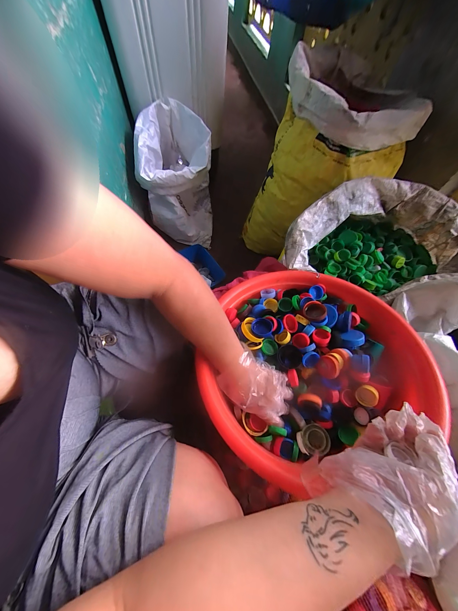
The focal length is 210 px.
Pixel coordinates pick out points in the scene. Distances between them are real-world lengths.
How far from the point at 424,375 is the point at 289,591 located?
352 millimetres

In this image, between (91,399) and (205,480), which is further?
(91,399)

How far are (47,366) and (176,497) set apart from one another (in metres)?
0.187

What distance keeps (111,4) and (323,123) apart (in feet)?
2.002

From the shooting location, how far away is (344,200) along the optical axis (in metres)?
0.513

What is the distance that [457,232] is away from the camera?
0.497 metres

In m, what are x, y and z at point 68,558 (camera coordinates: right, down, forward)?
(-0.145, 0.227, 0.191)

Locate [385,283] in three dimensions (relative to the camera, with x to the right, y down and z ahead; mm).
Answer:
(387, -55, 526)

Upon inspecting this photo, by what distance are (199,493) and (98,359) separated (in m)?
0.225

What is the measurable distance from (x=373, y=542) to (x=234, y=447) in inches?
6.17

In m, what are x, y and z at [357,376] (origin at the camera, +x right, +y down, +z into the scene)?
(0.219, 0.121, 0.362)

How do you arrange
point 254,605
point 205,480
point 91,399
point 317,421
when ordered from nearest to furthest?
point 254,605 < point 205,480 < point 91,399 < point 317,421

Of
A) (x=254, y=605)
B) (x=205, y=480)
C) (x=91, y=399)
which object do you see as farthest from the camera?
(x=91, y=399)

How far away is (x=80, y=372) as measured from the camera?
0.963 ft

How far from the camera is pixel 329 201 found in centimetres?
50.5

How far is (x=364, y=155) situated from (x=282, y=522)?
701 mm

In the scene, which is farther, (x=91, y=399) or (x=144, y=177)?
(x=144, y=177)

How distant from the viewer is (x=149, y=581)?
16.1 cm

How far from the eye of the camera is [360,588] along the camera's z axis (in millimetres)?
162

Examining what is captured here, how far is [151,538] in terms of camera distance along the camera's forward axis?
0.200m

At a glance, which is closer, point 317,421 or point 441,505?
point 441,505

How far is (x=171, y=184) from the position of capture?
0.724m

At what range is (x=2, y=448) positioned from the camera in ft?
0.470
